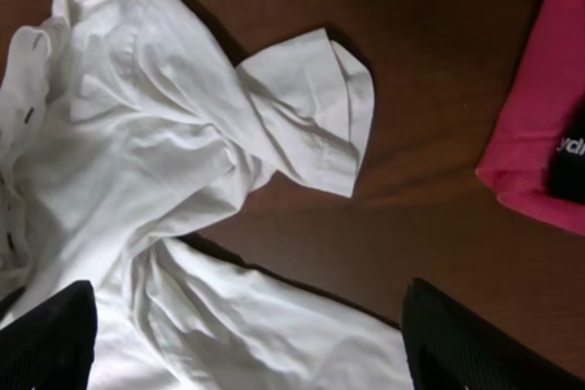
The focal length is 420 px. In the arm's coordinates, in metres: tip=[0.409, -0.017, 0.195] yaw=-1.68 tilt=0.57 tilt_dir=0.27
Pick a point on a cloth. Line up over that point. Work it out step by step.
Cloth: pixel (130, 135)
Going straight down, the gripper lands at: (315, 238)
Error right in the image: about -0.142 m
Error up in the image: about 0.075 m
Image right, in the arm's axes = (cos(yaw), sin(yaw)) = (cos(-1.68), sin(-1.68)) = (-0.109, -0.994)
Image up, in the arm's axes = (-sin(yaw), cos(yaw)) = (0.994, -0.109)
Move = error right * image right + error up * image up = -0.142 * (-0.109, -0.994) + 0.075 * (0.994, -0.109) = (0.090, 0.133) m
Goal = tip + move = (0.409, -0.017) + (0.090, 0.133) = (0.499, 0.116) m
Length of the move = sqrt(0.090^2 + 0.133^2) = 0.161 m
Lined up before moving (within 0.02 m)? 0.161 >= 0.02, so no
